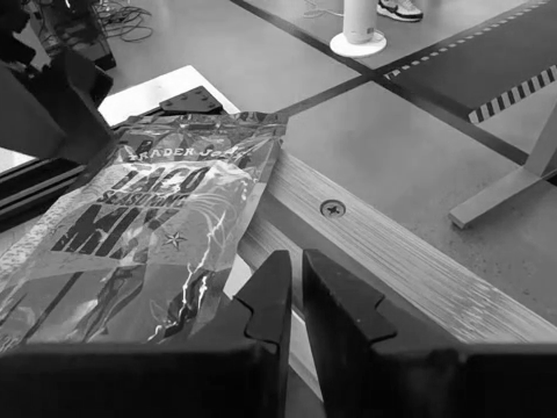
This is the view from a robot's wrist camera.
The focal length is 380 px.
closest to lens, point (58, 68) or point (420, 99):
Point (58, 68).
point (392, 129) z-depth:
5.1ft.
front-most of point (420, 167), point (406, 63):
Point (420, 167).
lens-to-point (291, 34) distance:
7.3ft.
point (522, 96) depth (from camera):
5.3ft.
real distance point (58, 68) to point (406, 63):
6.5ft.
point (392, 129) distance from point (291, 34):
3.4ft.
